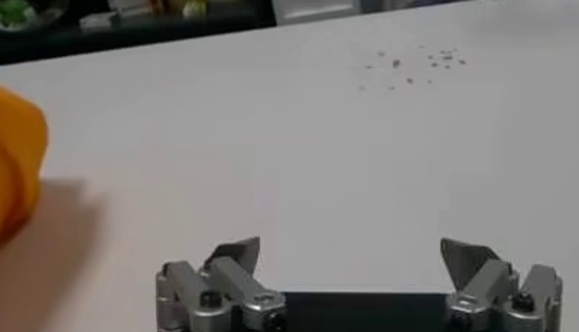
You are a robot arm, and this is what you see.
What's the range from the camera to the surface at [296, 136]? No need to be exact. 43 centimetres
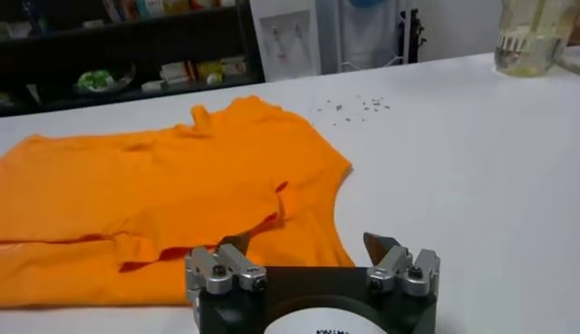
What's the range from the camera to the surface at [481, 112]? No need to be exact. 38 centimetres
